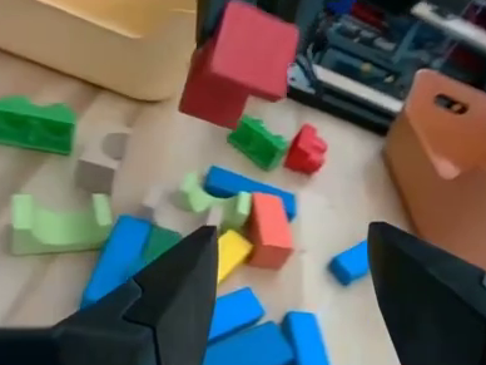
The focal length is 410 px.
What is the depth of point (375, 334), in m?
0.332
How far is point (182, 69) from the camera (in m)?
0.446
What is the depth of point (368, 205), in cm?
47.6
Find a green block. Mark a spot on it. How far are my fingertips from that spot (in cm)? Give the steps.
Where the fingertips would meet: at (289, 238), depth ≈ 10.9 cm
Green block: at (30, 126), depth ≈ 32.7 cm
Ahead = object depth - fingertip depth = 32.7 - 10.9 = 21.8 cm
Right of the fingertips ≈ -18.9 cm
Down from the fingertips ≈ -5.4 cm
Straight-line distance = √(ahead² + right² + down²) = √(21.8² + (-18.9)² + (-5.4)²) = 29.4 cm
